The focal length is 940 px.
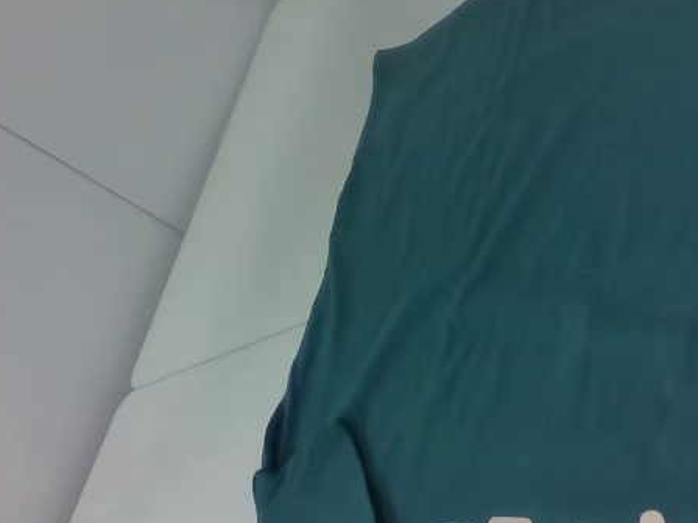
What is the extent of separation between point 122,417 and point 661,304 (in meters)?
0.657

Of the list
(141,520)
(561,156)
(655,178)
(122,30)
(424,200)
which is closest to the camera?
(655,178)

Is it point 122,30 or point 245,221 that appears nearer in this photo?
point 245,221

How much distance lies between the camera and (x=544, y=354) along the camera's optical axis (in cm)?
49.7

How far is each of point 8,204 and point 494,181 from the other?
59.4 cm

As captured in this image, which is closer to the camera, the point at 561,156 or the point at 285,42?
the point at 561,156

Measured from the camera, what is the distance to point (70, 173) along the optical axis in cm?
104.7

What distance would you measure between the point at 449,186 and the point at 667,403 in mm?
280

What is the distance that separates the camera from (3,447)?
94.3cm

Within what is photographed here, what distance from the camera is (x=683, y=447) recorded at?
0.400 metres

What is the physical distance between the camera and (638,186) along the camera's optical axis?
0.505 meters

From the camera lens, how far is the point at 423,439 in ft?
1.781

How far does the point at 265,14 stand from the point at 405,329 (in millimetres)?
752

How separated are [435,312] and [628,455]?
196 millimetres

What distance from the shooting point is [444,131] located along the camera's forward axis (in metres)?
0.707

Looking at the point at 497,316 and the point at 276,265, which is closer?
the point at 497,316

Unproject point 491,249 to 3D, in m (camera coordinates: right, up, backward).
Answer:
(0.087, 0.007, -0.583)

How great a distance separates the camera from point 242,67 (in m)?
1.217

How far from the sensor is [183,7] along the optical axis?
117.4cm

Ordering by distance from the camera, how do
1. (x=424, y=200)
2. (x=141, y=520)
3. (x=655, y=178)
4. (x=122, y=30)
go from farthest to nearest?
(x=122, y=30), (x=141, y=520), (x=424, y=200), (x=655, y=178)

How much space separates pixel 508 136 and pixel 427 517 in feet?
0.855

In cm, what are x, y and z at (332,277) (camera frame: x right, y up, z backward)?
(-1.3, -1.3, -73.0)

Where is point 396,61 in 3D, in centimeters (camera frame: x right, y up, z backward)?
(4.2, 17.9, -84.2)
